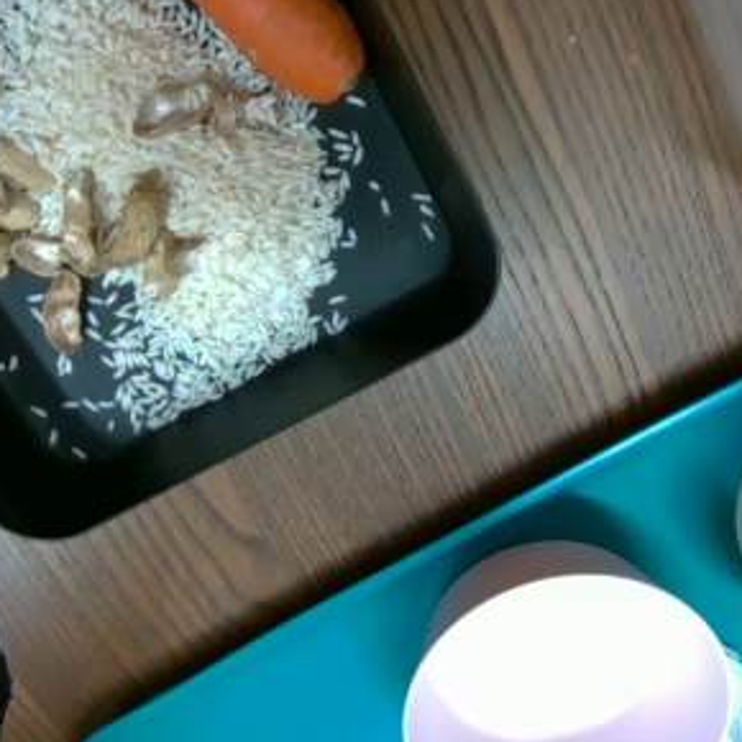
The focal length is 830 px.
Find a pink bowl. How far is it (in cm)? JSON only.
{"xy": [566, 702], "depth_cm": 34.9}
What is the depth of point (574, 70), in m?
0.27
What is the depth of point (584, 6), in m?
0.27
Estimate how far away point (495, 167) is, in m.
0.28
